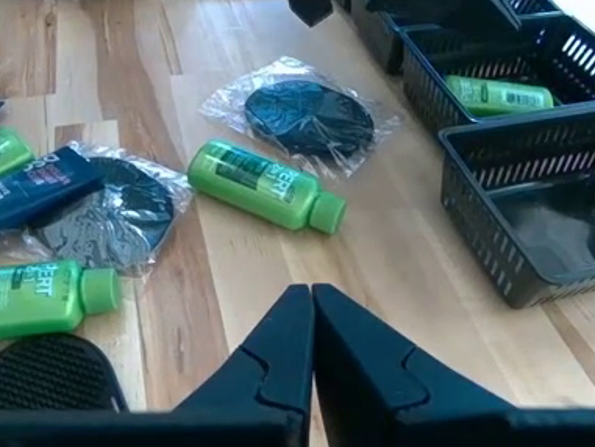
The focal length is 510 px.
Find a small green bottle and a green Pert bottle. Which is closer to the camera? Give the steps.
Small green bottle: at (489, 97), depth ≈ 37.8 cm
Green Pert bottle: at (0, 302), depth ≈ 24.3 cm
Depths: 24.3 < 37.8
Answer: green Pert bottle
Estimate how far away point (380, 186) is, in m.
0.345
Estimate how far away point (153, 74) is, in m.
0.412
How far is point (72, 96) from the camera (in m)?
0.387
